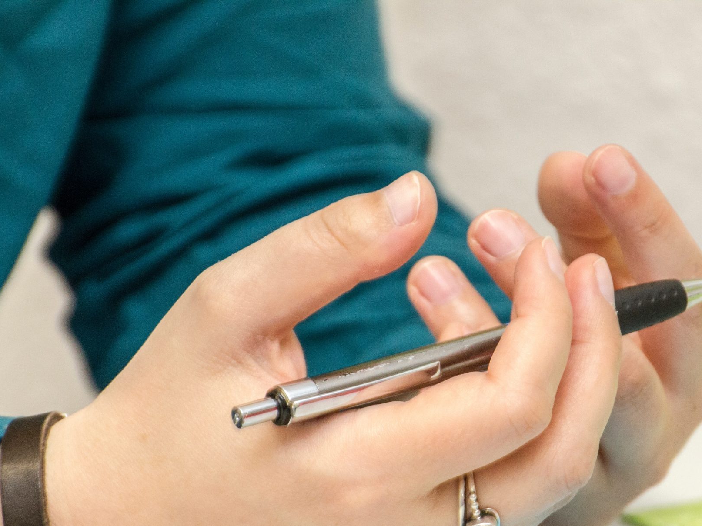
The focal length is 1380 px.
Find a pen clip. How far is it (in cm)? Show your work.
Location: (359, 392)
Opposite edges: (290, 407), (441, 372)
Span in pixels = sqrt((441 - 290)^2 + (407 - 372)^2) = 155 px
Actual span: about 4.2 cm
Distance from the camera = focal length * actual span / span in pixels = 1380 * 4.2 / 155 = 37.4 cm
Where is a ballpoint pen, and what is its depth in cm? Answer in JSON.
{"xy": [449, 358], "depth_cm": 38.5}
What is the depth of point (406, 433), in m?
0.361
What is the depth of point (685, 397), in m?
0.490
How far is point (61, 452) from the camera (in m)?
0.395
